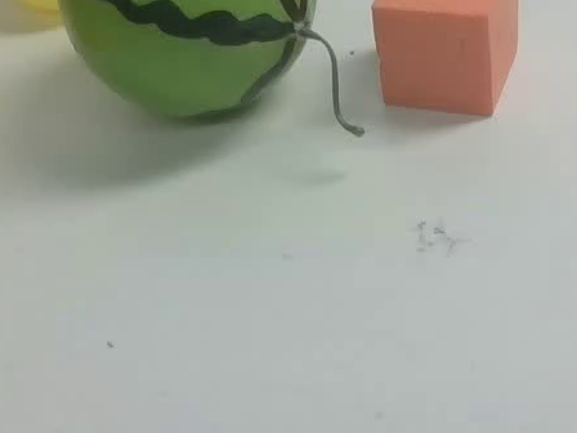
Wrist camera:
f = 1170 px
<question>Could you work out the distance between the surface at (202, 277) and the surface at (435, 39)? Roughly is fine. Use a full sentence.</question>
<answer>From the surface at (202, 277) to the surface at (435, 39) it is 0.10 m.</answer>
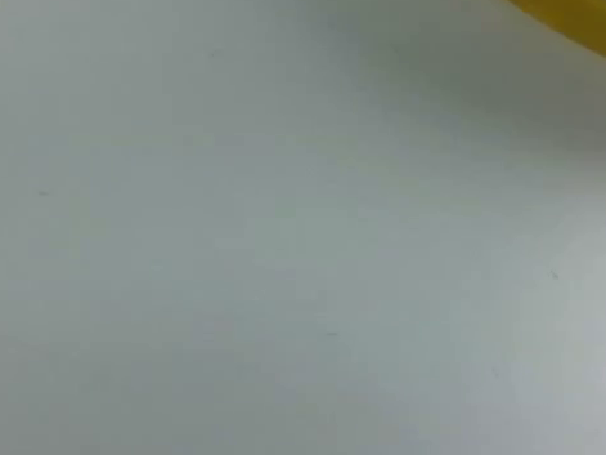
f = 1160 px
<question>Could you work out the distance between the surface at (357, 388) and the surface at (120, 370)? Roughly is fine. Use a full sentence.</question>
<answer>From the surface at (357, 388) to the surface at (120, 370) it is 0.05 m.</answer>
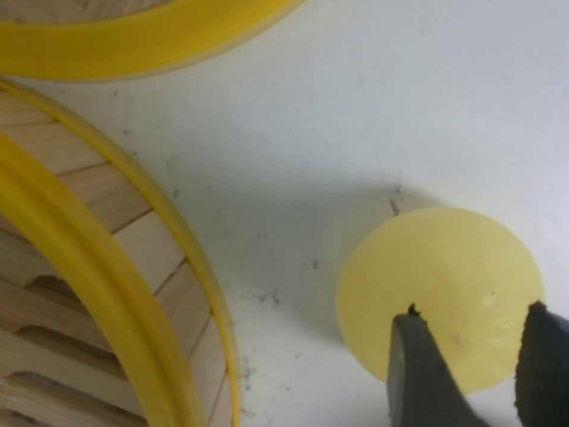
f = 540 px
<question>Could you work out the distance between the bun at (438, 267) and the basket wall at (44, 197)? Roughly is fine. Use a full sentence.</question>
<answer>From the bun at (438, 267) to the basket wall at (44, 197) it is 0.10 m.</answer>
